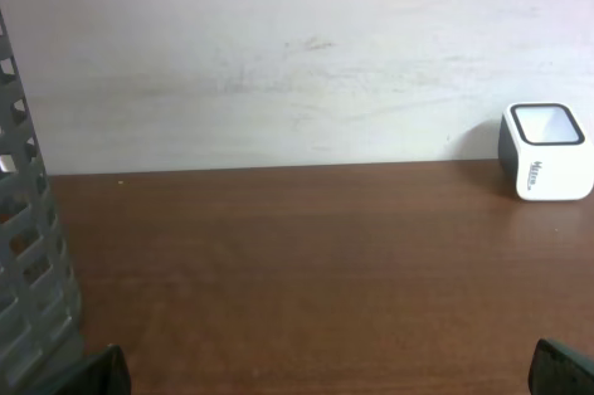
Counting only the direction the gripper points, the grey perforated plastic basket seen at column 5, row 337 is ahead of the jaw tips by 11.5 cm.
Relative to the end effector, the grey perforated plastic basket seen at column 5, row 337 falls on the left.
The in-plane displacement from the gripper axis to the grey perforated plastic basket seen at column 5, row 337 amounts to 19.5 cm to the left and 9.8 cm down.
